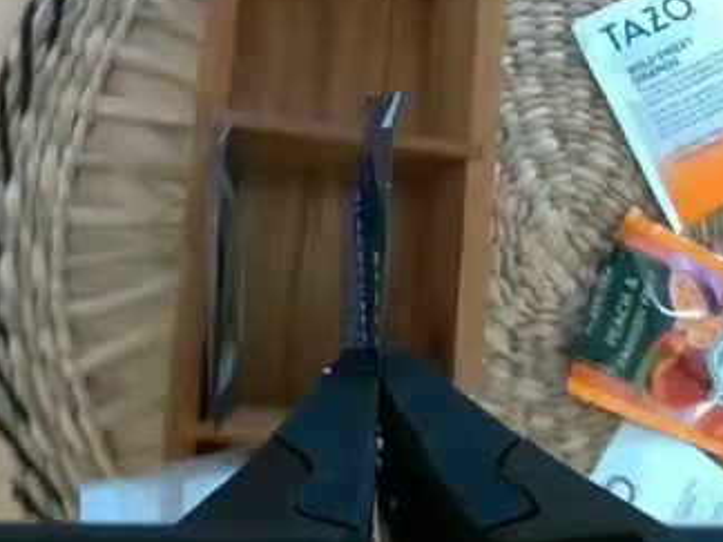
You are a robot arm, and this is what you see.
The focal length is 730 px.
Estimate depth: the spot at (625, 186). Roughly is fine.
about 26cm
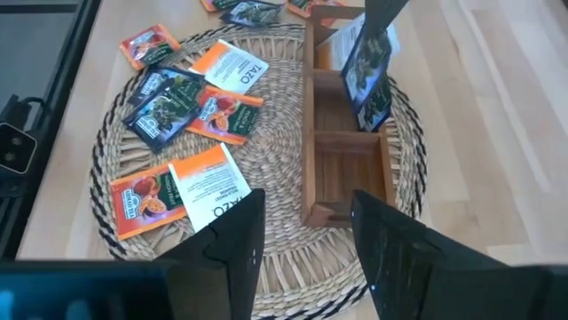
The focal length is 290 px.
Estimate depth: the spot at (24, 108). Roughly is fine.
about 32cm
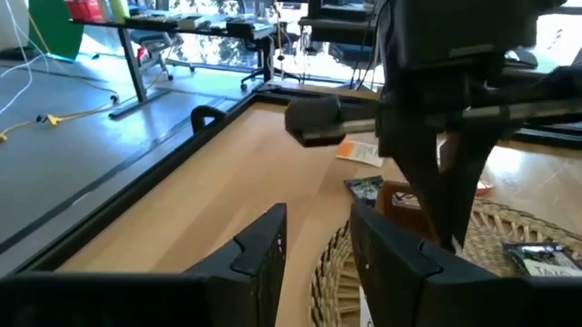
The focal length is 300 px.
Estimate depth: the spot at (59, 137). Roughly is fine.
about 225cm
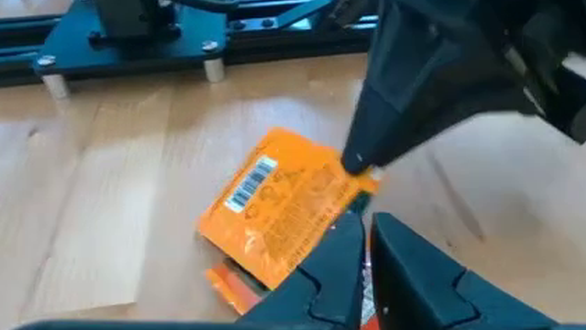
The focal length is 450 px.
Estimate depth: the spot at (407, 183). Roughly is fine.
about 23cm
